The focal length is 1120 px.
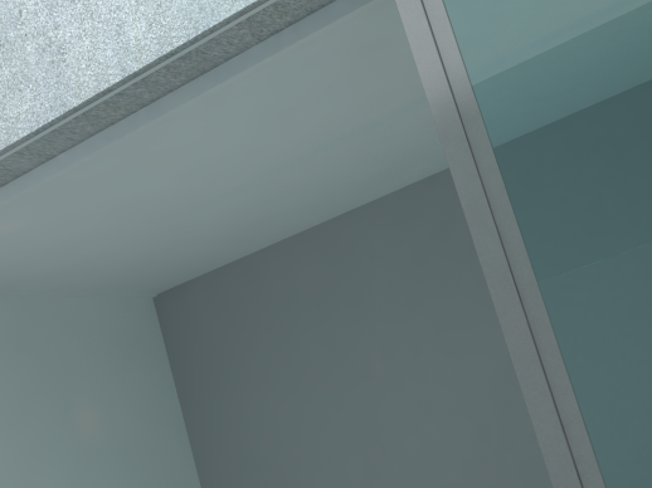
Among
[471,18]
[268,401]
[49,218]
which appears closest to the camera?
[471,18]

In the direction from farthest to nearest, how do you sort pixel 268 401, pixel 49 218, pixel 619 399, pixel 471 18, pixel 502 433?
pixel 268 401, pixel 502 433, pixel 49 218, pixel 471 18, pixel 619 399

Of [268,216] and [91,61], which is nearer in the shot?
[91,61]

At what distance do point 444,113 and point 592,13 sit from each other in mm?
373

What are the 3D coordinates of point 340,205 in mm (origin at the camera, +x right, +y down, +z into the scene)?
(59, -163, 4782)

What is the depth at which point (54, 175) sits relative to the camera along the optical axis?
11.1ft

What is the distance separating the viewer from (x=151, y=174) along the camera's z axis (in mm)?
3663

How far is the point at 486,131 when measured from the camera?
2474mm

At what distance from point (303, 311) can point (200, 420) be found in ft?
2.55

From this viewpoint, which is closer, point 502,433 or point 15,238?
point 15,238

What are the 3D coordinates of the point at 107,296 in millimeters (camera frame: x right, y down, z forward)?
(-1019, 244, 5144)

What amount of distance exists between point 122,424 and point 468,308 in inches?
63.9

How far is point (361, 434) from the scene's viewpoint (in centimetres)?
483

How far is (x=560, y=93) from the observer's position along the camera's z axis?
239cm

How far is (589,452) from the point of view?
232 cm

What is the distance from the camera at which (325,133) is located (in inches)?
149

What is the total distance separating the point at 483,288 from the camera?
458 centimetres

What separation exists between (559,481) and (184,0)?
1.51 meters

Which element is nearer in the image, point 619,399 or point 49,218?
point 619,399

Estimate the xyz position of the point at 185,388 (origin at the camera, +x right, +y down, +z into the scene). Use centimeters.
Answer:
(-68, 69, 532)

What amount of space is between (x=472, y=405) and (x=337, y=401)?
2.06 feet

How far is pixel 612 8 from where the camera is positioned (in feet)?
7.71

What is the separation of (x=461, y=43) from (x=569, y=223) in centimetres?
47
